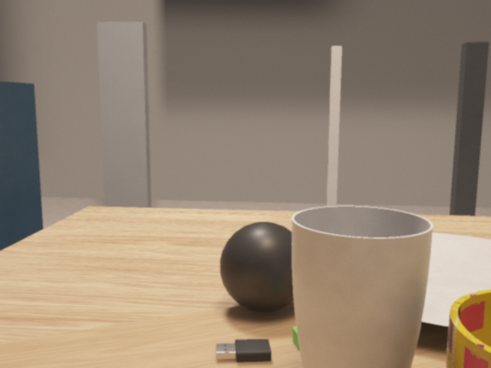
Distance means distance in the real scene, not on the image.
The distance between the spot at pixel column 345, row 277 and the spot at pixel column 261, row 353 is 9.7 cm.
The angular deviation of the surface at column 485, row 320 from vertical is 1 degree.
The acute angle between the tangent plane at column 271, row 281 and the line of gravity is 0 degrees.
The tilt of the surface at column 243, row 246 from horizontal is 50 degrees.
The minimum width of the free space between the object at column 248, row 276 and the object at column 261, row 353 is 3.5 cm.
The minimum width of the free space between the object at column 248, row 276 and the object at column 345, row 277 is 4.9 cm.
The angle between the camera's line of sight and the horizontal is 9 degrees.
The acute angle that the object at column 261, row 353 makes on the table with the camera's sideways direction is 4 degrees.
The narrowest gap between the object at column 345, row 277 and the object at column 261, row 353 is 2.3 cm.
